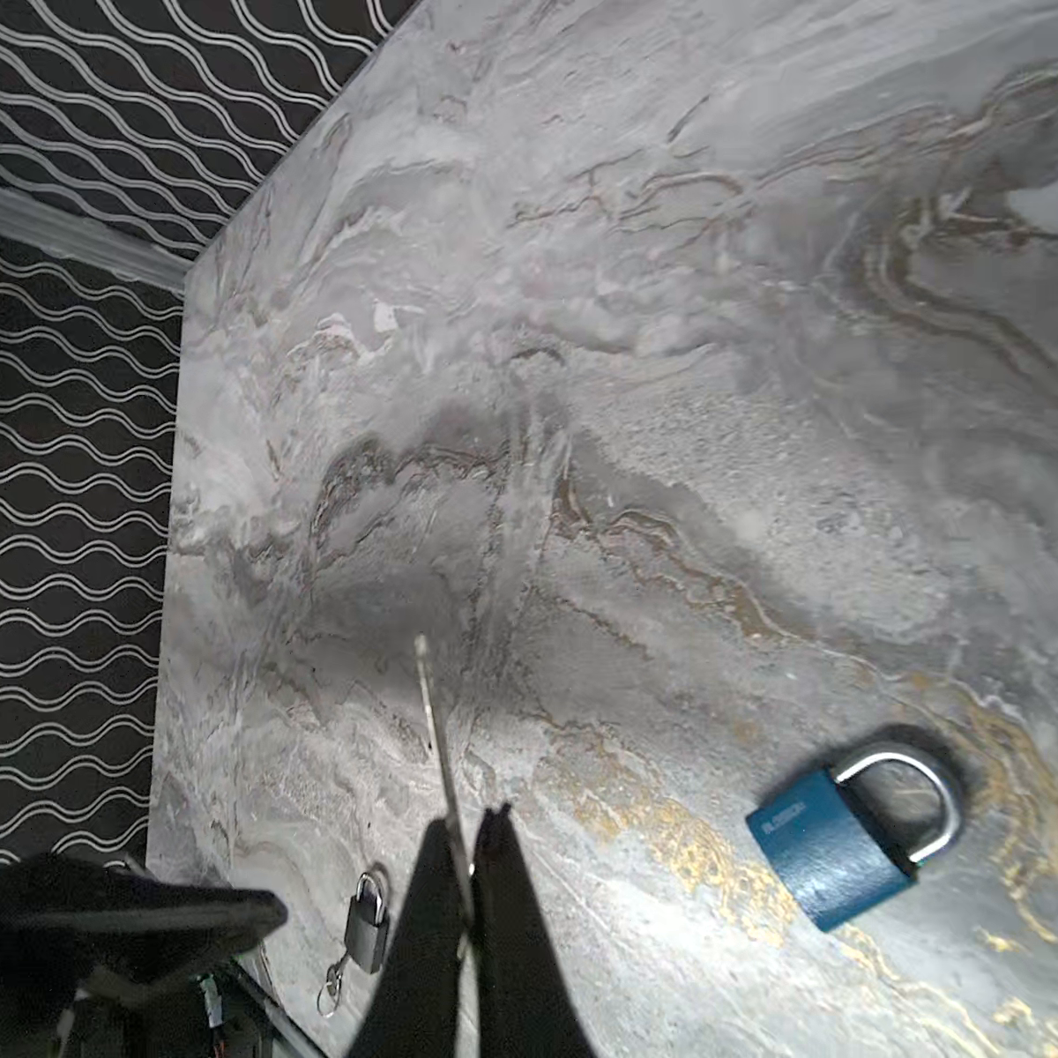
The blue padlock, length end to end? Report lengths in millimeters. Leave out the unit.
62

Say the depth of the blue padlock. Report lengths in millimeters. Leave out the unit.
192

